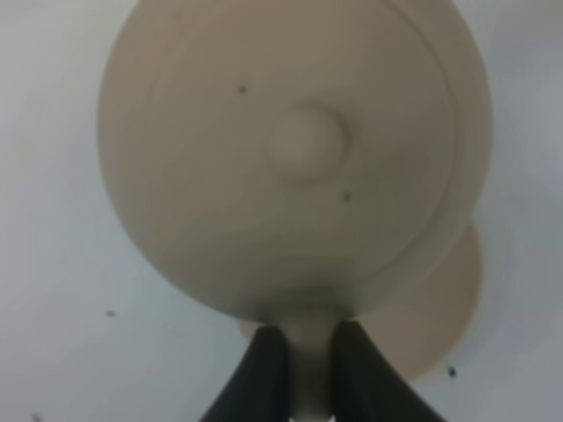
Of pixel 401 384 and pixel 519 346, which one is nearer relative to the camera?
pixel 401 384

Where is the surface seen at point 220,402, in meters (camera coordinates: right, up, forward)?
(-0.010, -0.030, 0.086)

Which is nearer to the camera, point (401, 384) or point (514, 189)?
point (401, 384)

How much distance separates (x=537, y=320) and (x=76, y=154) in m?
0.217

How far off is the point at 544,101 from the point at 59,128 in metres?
0.211

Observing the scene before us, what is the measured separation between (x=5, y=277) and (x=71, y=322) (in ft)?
0.112

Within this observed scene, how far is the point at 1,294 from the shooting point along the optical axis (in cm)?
23.6

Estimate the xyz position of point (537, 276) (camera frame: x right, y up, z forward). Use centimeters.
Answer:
(11.4, -2.9, 24.4)

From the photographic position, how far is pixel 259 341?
10.6cm

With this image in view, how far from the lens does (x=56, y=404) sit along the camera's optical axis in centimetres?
24.0

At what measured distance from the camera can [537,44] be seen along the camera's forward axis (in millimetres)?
236

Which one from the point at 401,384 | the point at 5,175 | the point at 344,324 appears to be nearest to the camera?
the point at 401,384

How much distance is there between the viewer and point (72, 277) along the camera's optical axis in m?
0.236

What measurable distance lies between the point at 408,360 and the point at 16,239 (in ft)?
0.586

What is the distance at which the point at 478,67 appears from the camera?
234 millimetres

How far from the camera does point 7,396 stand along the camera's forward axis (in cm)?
23.9

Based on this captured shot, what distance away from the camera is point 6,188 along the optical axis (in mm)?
233

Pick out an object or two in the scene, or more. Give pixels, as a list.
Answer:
- brown teapot (290,158)
